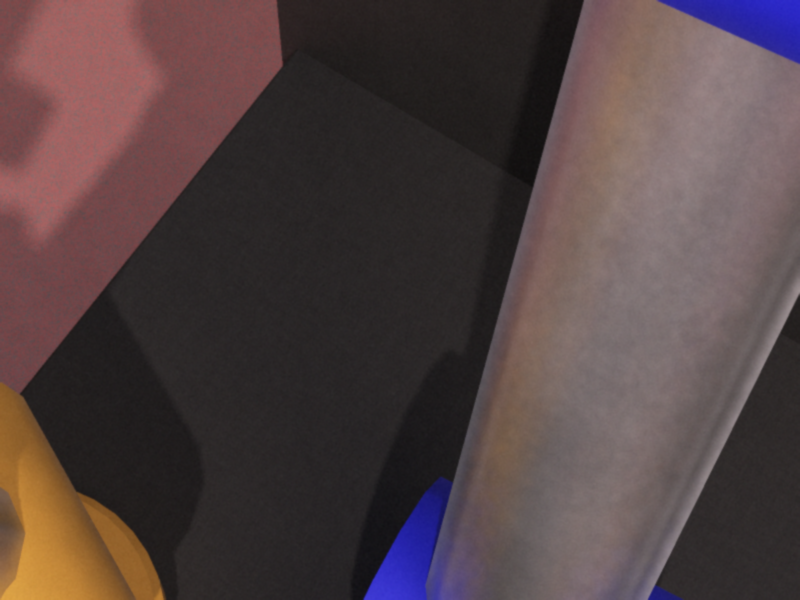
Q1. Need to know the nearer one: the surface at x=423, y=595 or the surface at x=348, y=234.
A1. the surface at x=423, y=595

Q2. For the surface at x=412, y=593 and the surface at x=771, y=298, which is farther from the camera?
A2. the surface at x=412, y=593

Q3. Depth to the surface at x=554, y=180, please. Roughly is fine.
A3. ~51 cm

